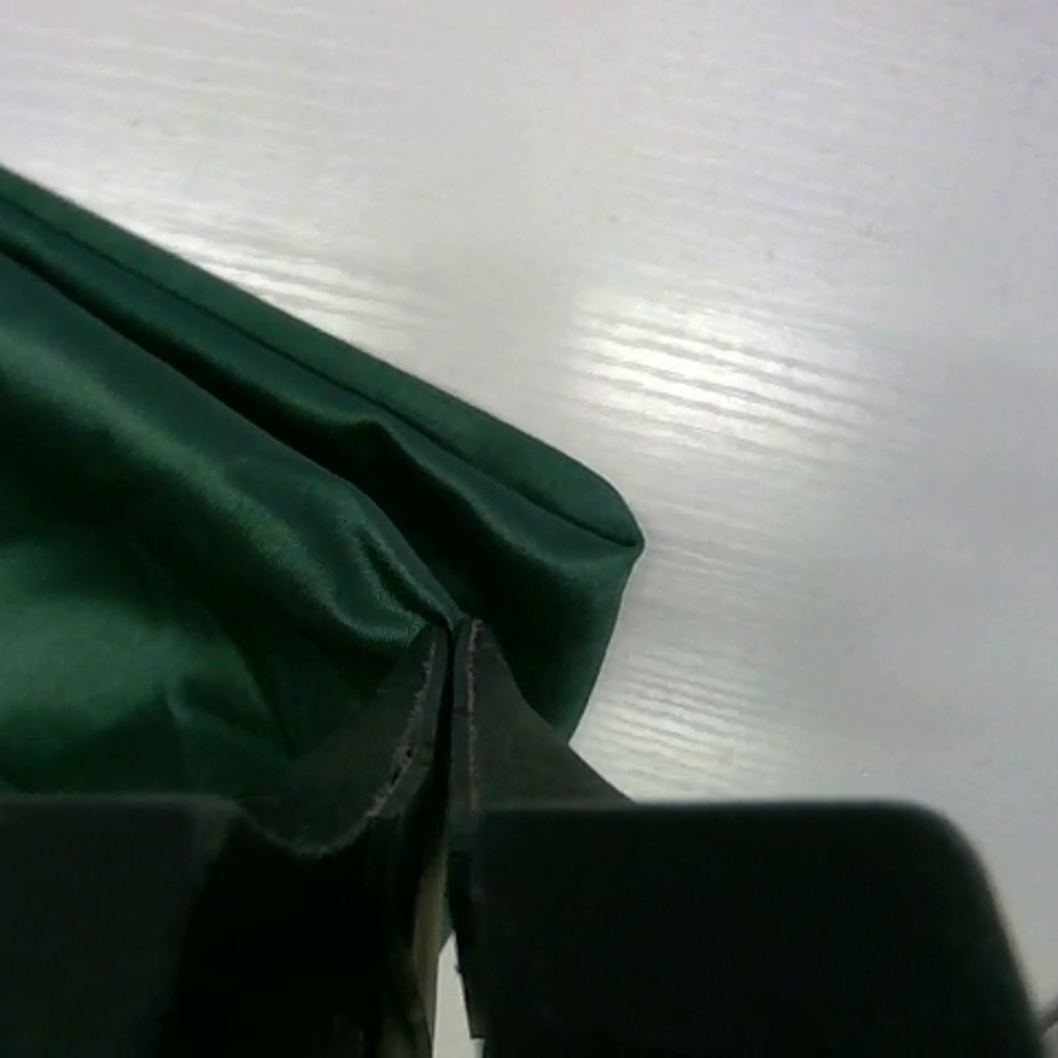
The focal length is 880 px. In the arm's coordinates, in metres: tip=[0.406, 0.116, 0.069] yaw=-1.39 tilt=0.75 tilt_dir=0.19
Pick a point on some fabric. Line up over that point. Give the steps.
Fabric: at (117, 530)
Going straight down, the gripper lands at: (463, 611)
Error right in the picture ≈ -0.073 m
Error up in the picture ≈ 0.017 m
Picture right, in the arm's axes = (cos(yaw), sin(yaw)) = (cos(-1.39), sin(-1.39)) = (0.180, -0.984)
Picture up, in the arm's axes = (-sin(yaw), cos(yaw)) = (0.984, 0.180)
Move = error right · picture right + error up · picture up = -0.073 · (0.180, -0.984) + 0.017 · (0.984, 0.180) = (0.004, 0.075) m
Goal = tip + move = (0.406, 0.116) + (0.004, 0.075) = (0.410, 0.191) m
Distance to move = √(0.004² + 0.075²) = 0.075 m
Lined up already (within 0.02 m)? 0.075 ≥ 0.02, so no
